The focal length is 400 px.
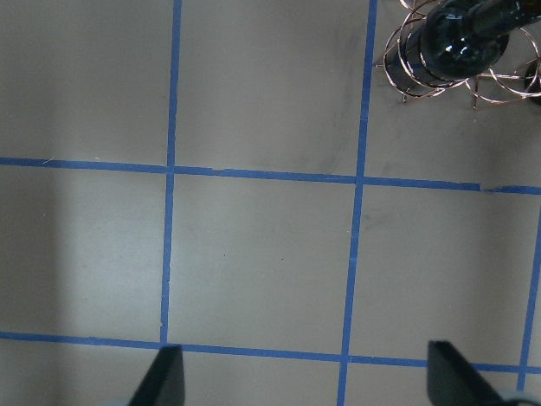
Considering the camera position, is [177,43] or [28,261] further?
[28,261]

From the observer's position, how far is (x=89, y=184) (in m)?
0.526

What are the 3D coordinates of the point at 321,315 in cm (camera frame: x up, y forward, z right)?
(-14.9, 53.1, 6.8)

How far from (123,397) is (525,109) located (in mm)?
653

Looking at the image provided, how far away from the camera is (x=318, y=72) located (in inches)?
19.69

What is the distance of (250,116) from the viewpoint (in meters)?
0.509

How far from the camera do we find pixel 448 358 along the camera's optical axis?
0.129m

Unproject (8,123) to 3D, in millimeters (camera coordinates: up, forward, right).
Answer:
(104, 523, -342)

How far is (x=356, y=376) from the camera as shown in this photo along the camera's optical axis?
0.537 m

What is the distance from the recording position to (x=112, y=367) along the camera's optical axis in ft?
1.804

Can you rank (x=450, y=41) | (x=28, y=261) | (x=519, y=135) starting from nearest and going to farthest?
(x=450, y=41), (x=519, y=135), (x=28, y=261)

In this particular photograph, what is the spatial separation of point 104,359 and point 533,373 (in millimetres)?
580

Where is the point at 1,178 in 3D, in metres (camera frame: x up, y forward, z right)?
(0.032, 0.530, -0.355)

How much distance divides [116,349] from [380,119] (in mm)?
465

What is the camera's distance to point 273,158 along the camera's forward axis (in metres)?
0.513

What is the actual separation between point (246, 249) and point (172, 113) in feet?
0.653

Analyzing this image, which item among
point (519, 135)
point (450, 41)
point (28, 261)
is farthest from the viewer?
point (28, 261)

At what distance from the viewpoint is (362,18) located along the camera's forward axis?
0.491 m

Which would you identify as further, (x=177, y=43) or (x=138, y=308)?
(x=138, y=308)

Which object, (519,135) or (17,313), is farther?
(17,313)

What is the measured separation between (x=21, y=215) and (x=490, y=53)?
57.1 cm

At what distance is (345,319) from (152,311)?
0.847 feet

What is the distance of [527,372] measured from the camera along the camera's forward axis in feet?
1.729
